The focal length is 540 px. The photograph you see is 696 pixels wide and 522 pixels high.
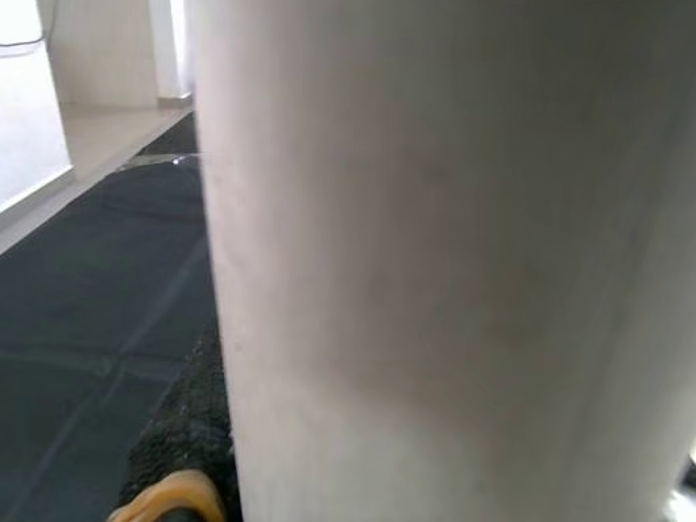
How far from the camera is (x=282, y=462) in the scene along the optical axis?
0.061 m

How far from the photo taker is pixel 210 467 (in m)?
0.065

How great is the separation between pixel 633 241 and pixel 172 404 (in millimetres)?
56

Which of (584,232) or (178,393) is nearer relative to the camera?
(584,232)

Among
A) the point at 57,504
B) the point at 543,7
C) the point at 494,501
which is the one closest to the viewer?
the point at 543,7

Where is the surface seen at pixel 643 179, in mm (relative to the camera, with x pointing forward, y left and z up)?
(44, -24, 7)

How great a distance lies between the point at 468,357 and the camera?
0.167ft

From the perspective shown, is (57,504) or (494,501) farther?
(57,504)

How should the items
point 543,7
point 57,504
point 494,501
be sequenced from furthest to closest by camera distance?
point 57,504 → point 494,501 → point 543,7

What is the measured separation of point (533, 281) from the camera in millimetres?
47

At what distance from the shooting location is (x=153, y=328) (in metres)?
0.360

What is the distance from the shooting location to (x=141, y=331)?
357 millimetres

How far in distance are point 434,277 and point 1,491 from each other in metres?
0.287

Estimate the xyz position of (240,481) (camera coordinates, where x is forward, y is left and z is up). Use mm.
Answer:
(66, 13, -27)

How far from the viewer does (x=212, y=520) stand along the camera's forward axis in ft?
0.205

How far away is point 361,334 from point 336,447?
15 millimetres

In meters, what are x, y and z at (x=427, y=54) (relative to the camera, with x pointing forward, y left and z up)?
(0.041, -0.006, 0.016)

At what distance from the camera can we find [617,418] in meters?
0.055

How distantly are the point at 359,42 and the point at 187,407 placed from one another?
4.9 cm

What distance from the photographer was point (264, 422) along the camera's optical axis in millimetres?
61

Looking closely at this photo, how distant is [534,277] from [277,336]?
26 millimetres

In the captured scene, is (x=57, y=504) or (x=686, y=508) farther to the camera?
(x=57, y=504)
